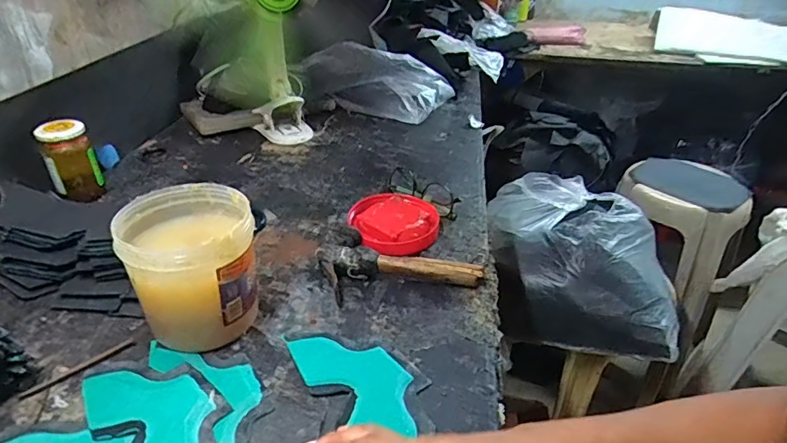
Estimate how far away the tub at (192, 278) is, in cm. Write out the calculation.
Opposite edges: (185, 183), (185, 352)
Actual size ≈ 17.0 cm
Size in the image = 352 − 183 = 169 px
Focal length ≈ 490 px
Distance = focal length × actual size / size in the image = 490 × 17.0 / 169 = 49.3 cm
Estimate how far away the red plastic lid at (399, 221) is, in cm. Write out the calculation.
Opposite edges: (346, 222), (440, 222)
Actual size ≈ 12.7 cm
Size in the image = 440 − 346 = 94 px
Distance = focal length × actual size / size in the image = 490 × 12.7 / 94 = 66.2 cm
